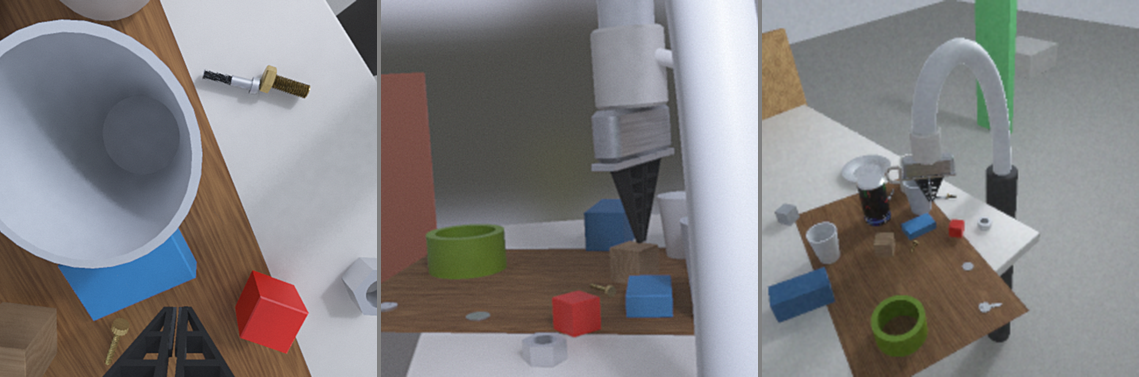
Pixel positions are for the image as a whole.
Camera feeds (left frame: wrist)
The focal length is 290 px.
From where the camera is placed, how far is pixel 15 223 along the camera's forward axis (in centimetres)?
10.0

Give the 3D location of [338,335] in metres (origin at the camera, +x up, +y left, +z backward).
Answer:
(-0.105, -0.108, -0.209)

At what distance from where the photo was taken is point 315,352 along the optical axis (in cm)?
21.3

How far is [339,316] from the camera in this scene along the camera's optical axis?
205 millimetres

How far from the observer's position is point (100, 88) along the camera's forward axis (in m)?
0.141

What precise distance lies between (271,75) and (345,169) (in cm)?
7.6

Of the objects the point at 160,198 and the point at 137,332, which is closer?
the point at 160,198

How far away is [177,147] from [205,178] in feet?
0.087

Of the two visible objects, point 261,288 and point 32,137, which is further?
point 261,288

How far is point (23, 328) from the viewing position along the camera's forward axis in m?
0.193

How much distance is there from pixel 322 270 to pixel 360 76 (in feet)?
0.407

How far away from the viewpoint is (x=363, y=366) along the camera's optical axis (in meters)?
0.214

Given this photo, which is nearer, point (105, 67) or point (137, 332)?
point (105, 67)

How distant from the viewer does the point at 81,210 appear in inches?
4.99

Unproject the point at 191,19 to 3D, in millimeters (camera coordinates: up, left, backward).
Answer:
(95, -1, -165)

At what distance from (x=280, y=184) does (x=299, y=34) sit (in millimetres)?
86

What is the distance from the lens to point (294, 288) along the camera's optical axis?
0.194 metres
